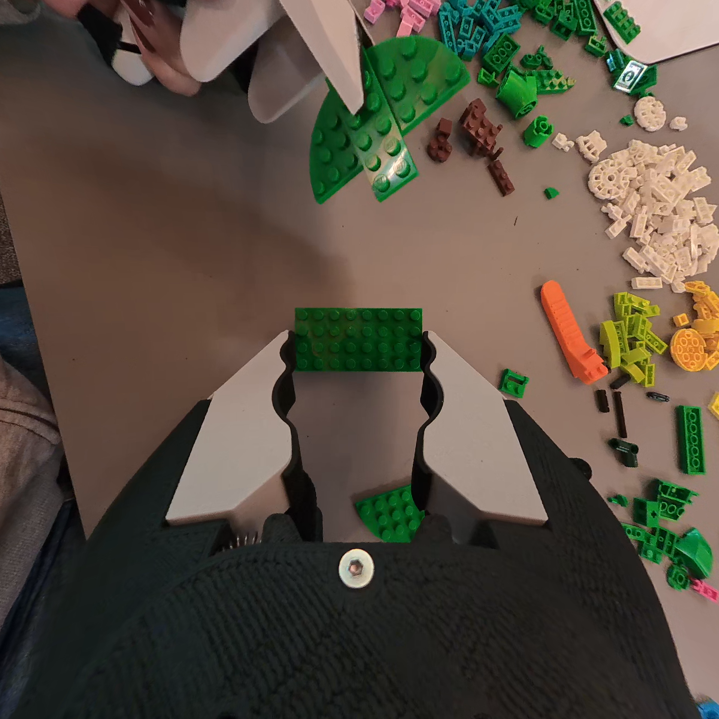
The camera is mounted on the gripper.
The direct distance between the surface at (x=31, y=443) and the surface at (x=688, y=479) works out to 46.8 cm.
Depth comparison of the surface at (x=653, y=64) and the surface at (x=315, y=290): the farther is the surface at (x=653, y=64).
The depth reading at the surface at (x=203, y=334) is 16.2 cm.
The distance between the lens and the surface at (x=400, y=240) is 19.2 cm.
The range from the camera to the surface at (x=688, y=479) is 21.8 cm.
